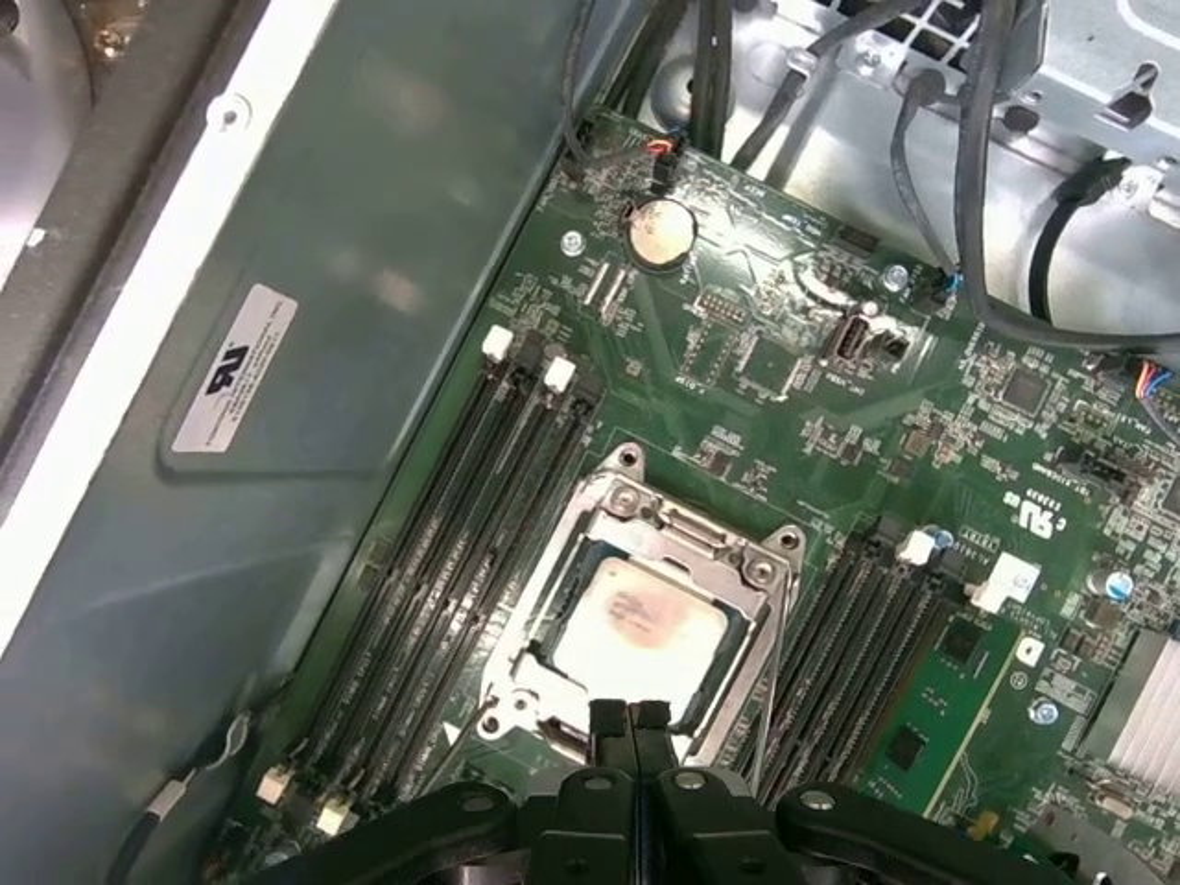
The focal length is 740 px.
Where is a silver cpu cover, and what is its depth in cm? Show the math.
Pixel: (649, 603)
Edge pixels: (531, 577), (752, 687)
Span in the image = sqrt((752 - 531)^2 + (687 - 577)^2) = 247 px
Physical span: about 7.6 cm
Distance from the camera = focal length * physical span / span in the image = 740 * 7.6 / 247 = 22.8 cm
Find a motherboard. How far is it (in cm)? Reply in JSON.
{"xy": [727, 471], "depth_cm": 22.7}
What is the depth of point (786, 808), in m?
0.10
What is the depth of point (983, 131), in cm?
16.6
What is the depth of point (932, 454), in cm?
22.5
